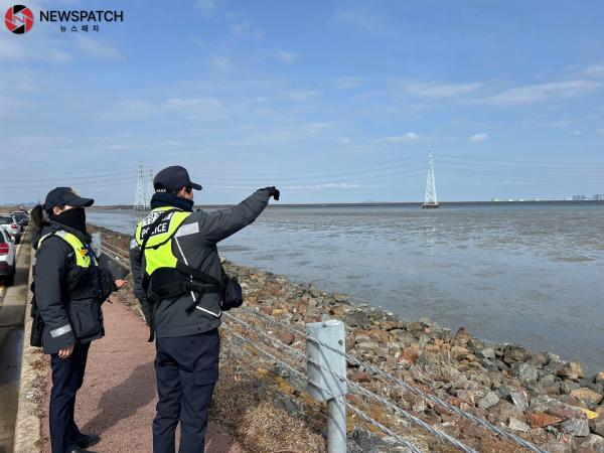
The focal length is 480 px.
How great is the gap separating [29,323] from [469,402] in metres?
7.16

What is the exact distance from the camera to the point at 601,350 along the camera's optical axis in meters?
10.7

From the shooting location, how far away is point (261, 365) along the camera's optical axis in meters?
6.15

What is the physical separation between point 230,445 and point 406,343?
6.84 meters

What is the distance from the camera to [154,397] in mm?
5023

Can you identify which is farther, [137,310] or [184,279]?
[137,310]

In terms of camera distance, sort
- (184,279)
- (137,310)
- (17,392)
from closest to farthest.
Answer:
(184,279) < (17,392) < (137,310)

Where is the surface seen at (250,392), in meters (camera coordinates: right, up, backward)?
(-0.52, -1.67, -4.88)

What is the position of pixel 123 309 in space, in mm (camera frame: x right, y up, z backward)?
(-3457, -1607, -9352)

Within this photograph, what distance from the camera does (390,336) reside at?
10617 millimetres

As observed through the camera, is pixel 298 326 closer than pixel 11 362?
No

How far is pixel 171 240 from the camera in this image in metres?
2.92

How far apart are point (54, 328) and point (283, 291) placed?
509 inches

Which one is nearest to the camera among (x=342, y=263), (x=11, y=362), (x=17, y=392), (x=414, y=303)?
(x=17, y=392)

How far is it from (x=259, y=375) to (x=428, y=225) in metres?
51.2

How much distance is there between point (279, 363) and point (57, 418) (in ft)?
9.41

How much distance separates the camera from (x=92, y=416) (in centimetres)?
462

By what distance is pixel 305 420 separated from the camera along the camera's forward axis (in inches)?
174

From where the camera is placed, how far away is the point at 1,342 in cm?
810

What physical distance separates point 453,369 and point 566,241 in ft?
98.7

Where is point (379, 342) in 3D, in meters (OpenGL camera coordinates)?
(1.58, -2.39, -9.93)

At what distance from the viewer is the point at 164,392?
318 centimetres

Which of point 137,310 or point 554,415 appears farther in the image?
point 137,310
